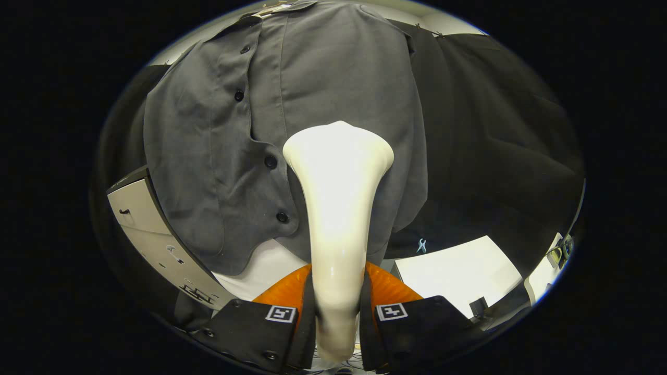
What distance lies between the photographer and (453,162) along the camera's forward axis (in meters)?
0.811

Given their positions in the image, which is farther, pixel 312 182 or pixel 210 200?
pixel 210 200

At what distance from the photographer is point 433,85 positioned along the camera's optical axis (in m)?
0.630

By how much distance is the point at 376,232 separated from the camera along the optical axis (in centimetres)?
21.5

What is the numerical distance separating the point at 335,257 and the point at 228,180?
0.172 meters

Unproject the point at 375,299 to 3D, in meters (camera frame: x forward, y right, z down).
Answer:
(0.079, 0.022, 0.070)

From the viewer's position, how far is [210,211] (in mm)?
202

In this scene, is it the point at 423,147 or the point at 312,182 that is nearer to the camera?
the point at 312,182

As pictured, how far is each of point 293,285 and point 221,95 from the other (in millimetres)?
250

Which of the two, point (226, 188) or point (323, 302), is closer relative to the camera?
point (323, 302)

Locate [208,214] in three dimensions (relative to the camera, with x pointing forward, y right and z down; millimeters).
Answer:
(203, -197, 36)

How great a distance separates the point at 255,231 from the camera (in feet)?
0.689

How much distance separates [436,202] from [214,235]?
1.116m

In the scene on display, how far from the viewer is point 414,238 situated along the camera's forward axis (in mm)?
1147

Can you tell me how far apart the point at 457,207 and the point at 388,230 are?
993 mm

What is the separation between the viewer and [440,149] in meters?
0.808

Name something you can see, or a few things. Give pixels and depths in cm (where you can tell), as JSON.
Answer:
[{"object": "white tabletop", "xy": [459, 271]}, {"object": "light grey panel", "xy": [151, 226]}, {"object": "cream-white garment steamer", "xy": [339, 209], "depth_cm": 11.5}, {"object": "grey button-up shirt", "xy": [323, 78], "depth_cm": 14.9}, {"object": "small clip", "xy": [421, 245]}]

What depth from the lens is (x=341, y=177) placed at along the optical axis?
0.400 feet
